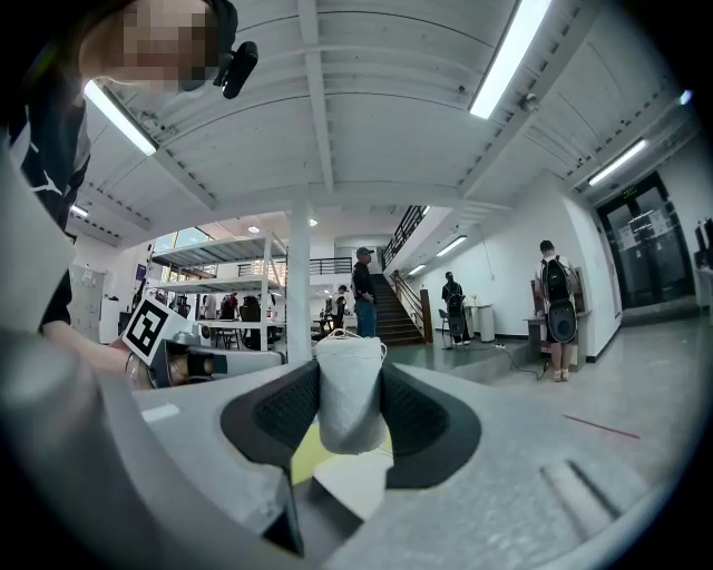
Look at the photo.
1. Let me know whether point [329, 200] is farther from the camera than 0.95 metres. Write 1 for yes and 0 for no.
1
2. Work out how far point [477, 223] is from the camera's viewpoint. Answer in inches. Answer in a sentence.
Looking through the camera, point [477, 223] is about 129.6 inches away.
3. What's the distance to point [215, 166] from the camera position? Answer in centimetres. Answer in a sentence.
The z-distance from the camera to point [215, 166] is 154.9 centimetres.
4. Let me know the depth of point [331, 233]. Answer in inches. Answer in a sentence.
From the viewpoint of this photo, point [331, 233] is 273.7 inches away.
